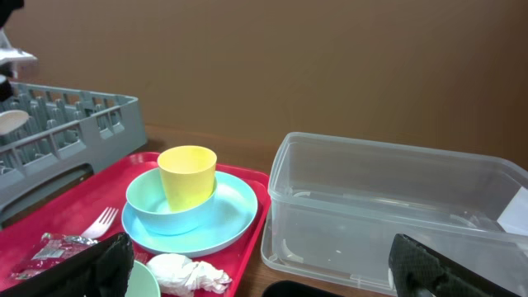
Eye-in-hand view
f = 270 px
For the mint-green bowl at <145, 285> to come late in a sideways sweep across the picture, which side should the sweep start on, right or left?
Right.

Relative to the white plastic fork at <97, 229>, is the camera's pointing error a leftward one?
No.

